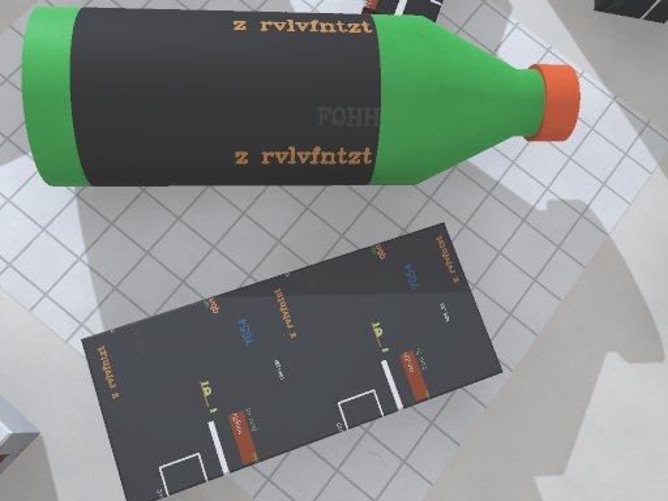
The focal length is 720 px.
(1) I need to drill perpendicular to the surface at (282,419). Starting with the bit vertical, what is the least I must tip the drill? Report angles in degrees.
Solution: ~0 degrees
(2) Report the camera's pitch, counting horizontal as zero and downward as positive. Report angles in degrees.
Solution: ~75 degrees
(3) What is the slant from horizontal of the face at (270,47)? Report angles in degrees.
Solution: ~8 degrees
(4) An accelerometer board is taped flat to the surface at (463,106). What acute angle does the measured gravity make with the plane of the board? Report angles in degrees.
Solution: ~53 degrees
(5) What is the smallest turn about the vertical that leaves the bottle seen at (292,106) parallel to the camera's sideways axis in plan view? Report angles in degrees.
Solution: ~2 degrees
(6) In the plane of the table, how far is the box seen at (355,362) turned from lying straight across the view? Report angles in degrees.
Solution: ~20 degrees
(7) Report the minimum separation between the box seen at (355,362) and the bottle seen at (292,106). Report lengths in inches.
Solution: ~0.7 inches
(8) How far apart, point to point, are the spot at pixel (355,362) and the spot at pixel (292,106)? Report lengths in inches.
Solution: ~3.6 inches
